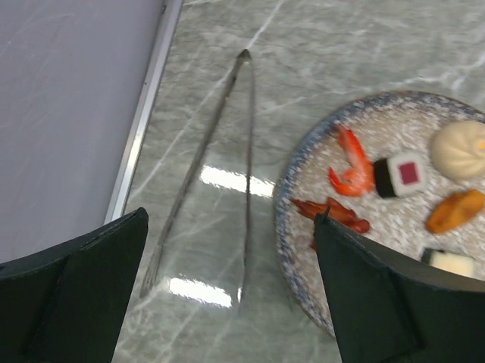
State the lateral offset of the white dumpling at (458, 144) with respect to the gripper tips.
Right: 213 mm
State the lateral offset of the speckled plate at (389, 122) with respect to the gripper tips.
Right: 162 mm
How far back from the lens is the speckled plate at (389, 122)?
314 mm
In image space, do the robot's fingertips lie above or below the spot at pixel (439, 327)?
Above
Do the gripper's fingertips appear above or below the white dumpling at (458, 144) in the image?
Below
